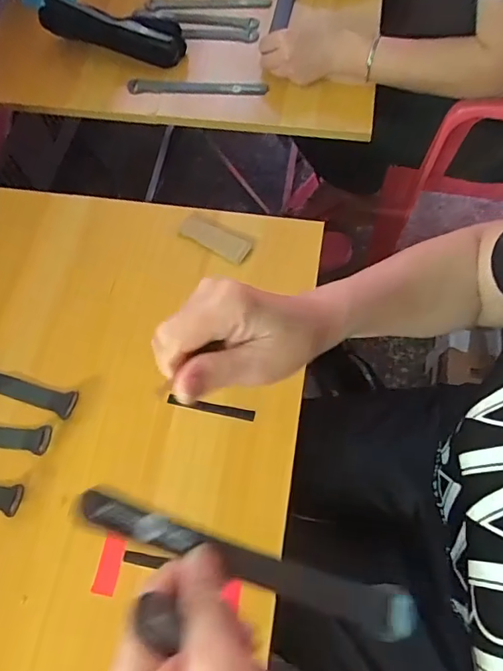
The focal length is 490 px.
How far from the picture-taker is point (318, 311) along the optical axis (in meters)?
0.320

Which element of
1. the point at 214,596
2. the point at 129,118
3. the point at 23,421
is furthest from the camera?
the point at 129,118

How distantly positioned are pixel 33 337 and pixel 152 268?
0.143 m

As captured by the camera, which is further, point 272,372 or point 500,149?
point 500,149

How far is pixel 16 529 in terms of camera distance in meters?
0.429

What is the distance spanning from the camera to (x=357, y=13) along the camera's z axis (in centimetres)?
91.6

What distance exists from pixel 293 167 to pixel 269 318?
1.021 metres

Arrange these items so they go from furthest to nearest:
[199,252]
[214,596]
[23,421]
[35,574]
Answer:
[199,252], [23,421], [35,574], [214,596]

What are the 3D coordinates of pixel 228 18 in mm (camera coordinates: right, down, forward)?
(-37, -508, 789)

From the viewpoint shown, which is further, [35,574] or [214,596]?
[35,574]

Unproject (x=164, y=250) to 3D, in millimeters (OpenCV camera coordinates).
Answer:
(-97, -95, 548)

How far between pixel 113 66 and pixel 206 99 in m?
0.162

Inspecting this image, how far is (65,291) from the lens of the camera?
0.533 m

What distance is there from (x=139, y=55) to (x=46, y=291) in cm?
40.6

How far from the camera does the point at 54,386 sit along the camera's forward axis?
482 millimetres

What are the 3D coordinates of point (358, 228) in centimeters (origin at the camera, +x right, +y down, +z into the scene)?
(25.2, -25.3, 116.5)

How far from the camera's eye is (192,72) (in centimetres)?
73.6

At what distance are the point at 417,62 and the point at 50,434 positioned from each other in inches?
24.46

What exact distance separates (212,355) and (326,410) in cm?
29.8

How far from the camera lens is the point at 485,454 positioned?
329mm

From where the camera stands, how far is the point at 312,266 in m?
0.578

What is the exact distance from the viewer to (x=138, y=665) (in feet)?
0.752

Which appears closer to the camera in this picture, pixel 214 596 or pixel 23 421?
pixel 214 596
